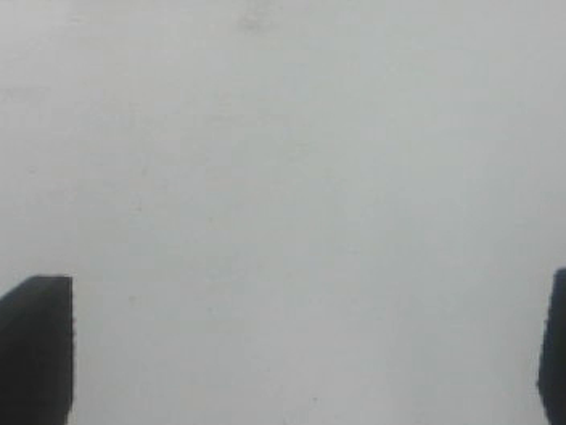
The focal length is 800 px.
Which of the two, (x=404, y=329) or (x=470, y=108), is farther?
(x=470, y=108)

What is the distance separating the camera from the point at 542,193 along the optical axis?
1.348 ft

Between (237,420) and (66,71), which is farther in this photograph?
(66,71)

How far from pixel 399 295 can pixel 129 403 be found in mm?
130

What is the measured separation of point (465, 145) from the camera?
43.0cm

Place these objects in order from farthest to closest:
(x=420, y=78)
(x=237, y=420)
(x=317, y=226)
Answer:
(x=420, y=78) → (x=317, y=226) → (x=237, y=420)

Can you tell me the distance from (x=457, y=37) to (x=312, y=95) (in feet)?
0.33

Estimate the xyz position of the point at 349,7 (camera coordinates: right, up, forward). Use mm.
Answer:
(42, 130, 497)

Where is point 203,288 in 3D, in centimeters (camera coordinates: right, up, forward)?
(-3.8, -3.6, 39.2)

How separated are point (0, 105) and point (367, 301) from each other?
24.1 centimetres

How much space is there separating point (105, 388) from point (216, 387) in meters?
0.05

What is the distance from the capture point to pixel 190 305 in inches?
15.27

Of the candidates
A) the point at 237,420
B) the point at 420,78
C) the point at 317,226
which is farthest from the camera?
the point at 420,78

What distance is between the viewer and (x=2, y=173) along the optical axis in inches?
17.20

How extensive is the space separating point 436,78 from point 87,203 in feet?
0.68

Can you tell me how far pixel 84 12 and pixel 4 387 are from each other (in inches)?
17.50

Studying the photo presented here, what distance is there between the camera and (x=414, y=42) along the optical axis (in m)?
0.48

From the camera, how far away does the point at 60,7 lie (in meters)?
0.51

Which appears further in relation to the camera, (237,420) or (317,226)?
(317,226)

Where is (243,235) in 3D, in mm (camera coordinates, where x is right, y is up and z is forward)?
(-20, -11, 407)

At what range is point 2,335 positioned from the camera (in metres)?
0.10

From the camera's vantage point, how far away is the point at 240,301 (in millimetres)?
387

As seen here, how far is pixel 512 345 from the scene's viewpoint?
1.204 feet
